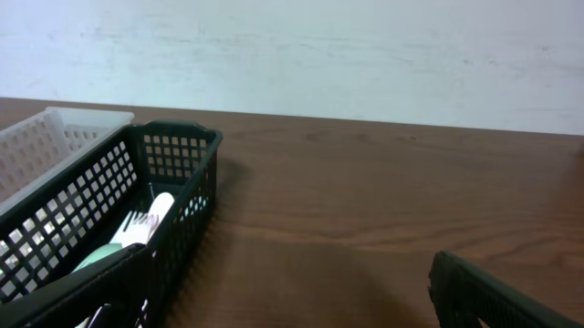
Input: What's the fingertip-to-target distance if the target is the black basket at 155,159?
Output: Roughly 13.2 inches.
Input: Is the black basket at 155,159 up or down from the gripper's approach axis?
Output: Down.
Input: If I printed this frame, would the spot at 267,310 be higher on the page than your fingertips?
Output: No.
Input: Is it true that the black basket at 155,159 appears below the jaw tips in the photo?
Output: No.
